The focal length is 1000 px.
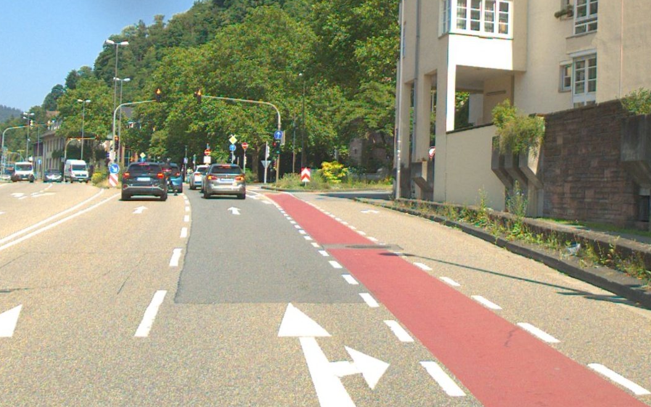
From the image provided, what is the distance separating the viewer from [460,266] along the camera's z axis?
15.3 meters

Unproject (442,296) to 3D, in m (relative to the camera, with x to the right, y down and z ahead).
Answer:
(1.35, 1.03, 11.55)

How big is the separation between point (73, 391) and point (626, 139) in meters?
19.4

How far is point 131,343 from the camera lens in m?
8.49

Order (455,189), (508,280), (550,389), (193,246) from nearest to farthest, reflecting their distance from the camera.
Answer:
(550,389) < (508,280) < (193,246) < (455,189)

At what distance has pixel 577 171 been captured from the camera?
89.4 feet

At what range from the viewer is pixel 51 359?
769cm

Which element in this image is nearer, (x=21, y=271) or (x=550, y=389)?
(x=550, y=389)

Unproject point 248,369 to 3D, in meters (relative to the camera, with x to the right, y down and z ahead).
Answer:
(-0.57, 1.17, 7.46)

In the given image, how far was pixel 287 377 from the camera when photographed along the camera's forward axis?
7127 millimetres

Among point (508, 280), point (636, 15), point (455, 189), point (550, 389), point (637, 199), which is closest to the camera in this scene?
point (550, 389)

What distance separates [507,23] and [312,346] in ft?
112

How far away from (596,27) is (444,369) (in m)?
29.8

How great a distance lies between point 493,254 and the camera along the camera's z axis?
58.6ft

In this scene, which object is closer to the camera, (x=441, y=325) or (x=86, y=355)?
(x=86, y=355)

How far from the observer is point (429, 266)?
49.8ft

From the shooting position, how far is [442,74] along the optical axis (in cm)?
4026

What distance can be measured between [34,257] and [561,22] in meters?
27.8

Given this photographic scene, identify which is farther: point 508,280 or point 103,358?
point 508,280

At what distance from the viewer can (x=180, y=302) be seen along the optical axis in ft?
35.8

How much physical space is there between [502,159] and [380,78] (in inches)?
1771

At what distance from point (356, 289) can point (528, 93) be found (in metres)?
30.2

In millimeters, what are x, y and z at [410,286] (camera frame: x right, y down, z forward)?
(1060, 982, 12441)
